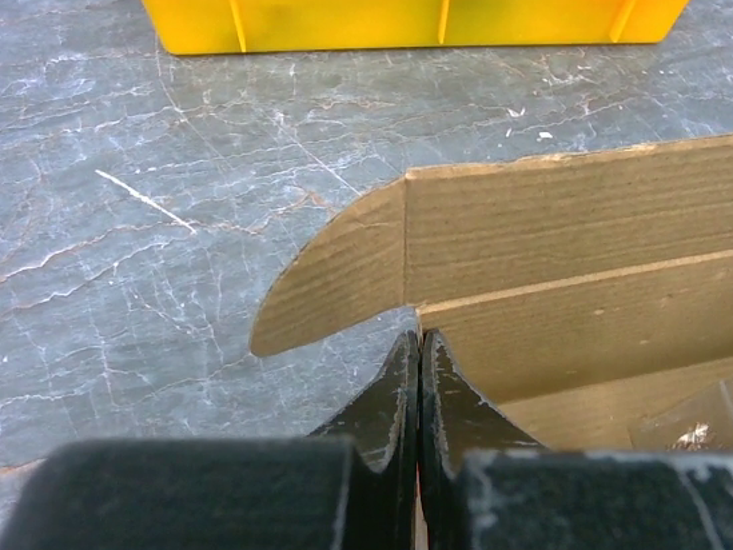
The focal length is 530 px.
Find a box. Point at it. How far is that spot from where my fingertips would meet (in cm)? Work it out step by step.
Where the fingertips would meet: pixel (421, 351), depth ~ 14.9 cm
Box: pixel (218, 7), depth ~ 29.2 cm
Forward = object depth - fingertip depth = 29.2 - 14.9 = 14.3 cm
Right of the fingertips ~ -11.7 cm
Down from the fingertips ~ -17.5 cm
Total distance = sqrt(forward**2 + right**2 + down**2) = sqrt(14.3**2 + (-11.7)**2 + (-17.5)**2) = 25.4 cm
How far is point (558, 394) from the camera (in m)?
0.220
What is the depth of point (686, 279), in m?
0.155
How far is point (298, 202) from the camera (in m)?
0.280
